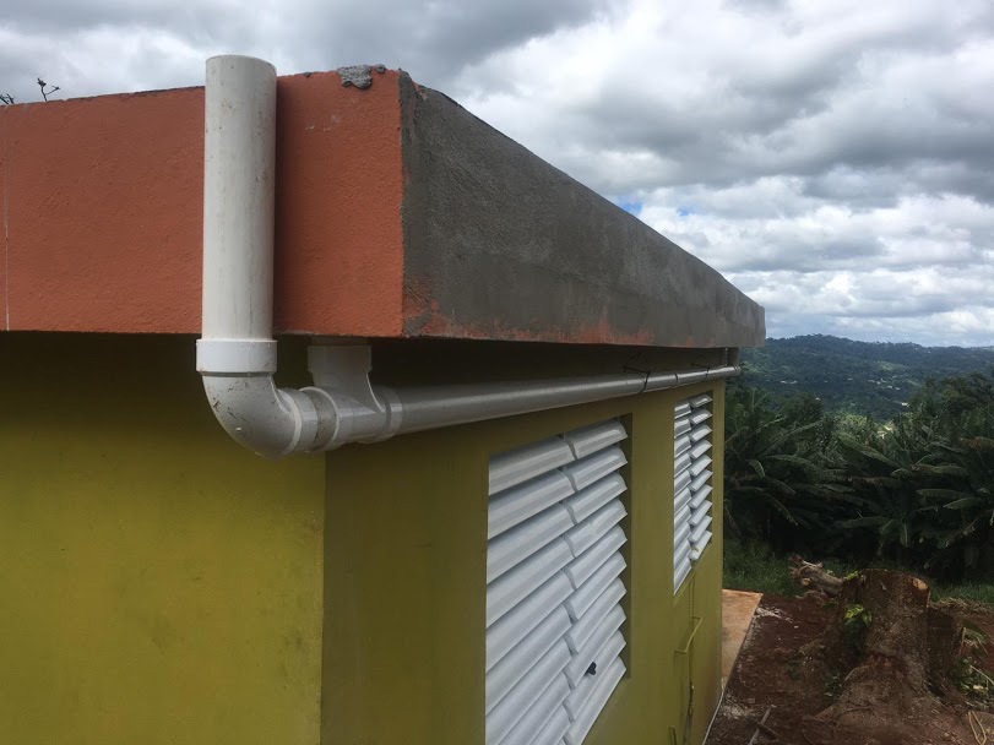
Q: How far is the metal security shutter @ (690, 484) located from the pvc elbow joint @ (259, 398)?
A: Close to 338.3 cm.
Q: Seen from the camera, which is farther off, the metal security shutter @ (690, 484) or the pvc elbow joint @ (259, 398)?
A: The metal security shutter lies farther out.
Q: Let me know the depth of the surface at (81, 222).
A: About 197.5 cm from the camera.
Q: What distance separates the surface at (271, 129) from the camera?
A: Around 184.8 cm.
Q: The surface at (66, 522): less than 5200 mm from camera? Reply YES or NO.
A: YES
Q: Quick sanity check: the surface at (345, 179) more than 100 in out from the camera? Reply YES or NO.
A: NO
